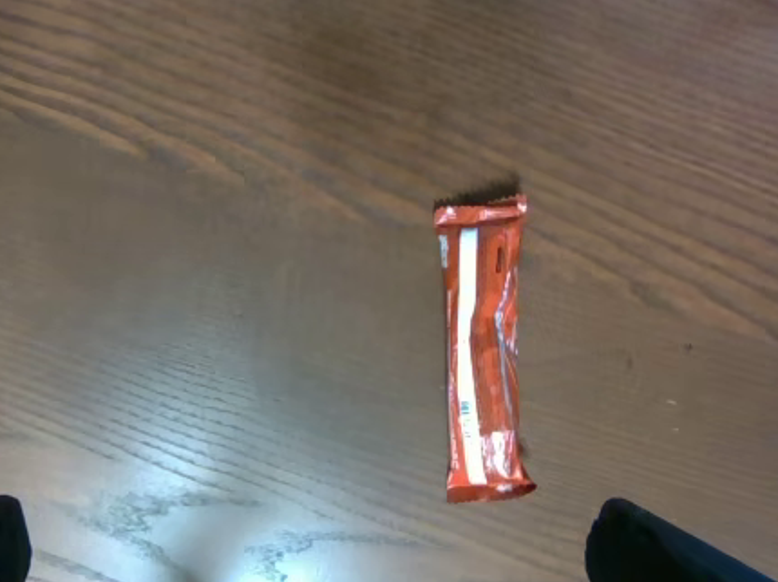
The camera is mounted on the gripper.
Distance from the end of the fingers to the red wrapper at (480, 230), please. 28 cm
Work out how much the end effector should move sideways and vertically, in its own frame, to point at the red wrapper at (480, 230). right: 10 cm; down: 3 cm
